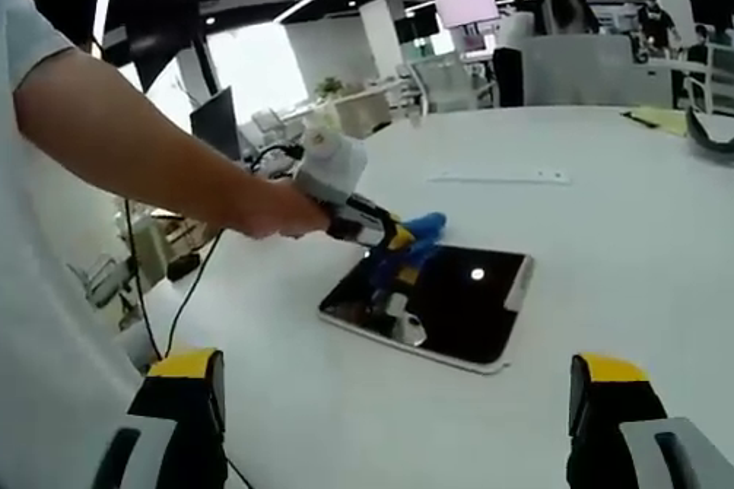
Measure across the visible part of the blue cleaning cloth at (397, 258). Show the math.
True size: about 13.9 cm
Edges: (372, 283), (444, 214)
Size in pixels = sqrt((444 - 372)^2 + (283 - 214)^2) = 100 px
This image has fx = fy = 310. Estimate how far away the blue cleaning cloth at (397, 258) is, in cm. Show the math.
Depth = focal length * true size / size in pixels = 310 * 13.9 / 100 = 43.1 cm
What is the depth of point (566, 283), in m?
0.283
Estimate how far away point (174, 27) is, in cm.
57.0
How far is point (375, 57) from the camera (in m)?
5.438
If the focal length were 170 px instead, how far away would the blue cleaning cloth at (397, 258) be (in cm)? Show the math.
Depth = focal length * true size / size in pixels = 170 * 13.9 / 100 = 23.6 cm
